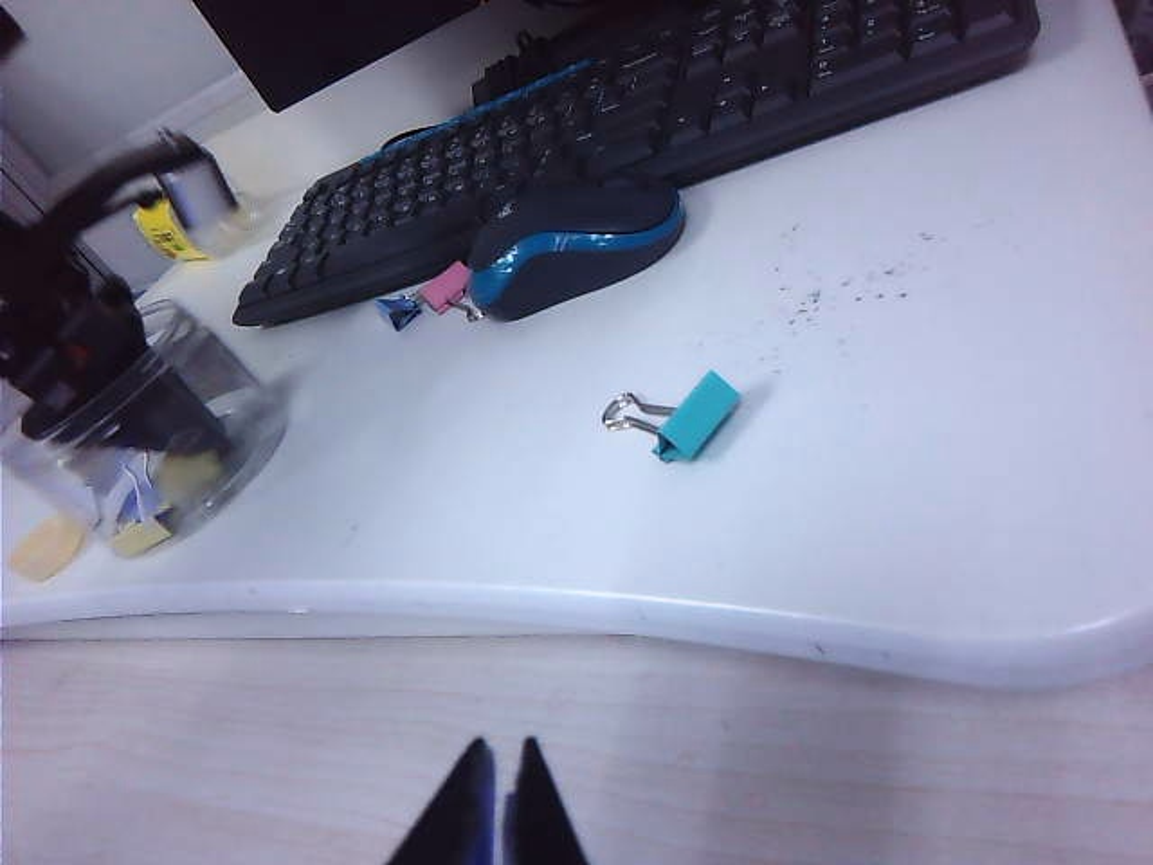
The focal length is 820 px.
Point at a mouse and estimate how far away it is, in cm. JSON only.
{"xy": [570, 238], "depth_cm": 32.5}
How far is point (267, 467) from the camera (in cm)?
36.6
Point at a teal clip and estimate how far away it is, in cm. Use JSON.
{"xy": [681, 437], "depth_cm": 23.0}
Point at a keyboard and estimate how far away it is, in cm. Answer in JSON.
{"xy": [694, 94], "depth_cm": 37.8}
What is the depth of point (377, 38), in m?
0.52
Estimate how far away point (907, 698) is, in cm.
20.5
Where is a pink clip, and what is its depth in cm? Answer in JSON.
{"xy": [445, 289], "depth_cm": 40.3}
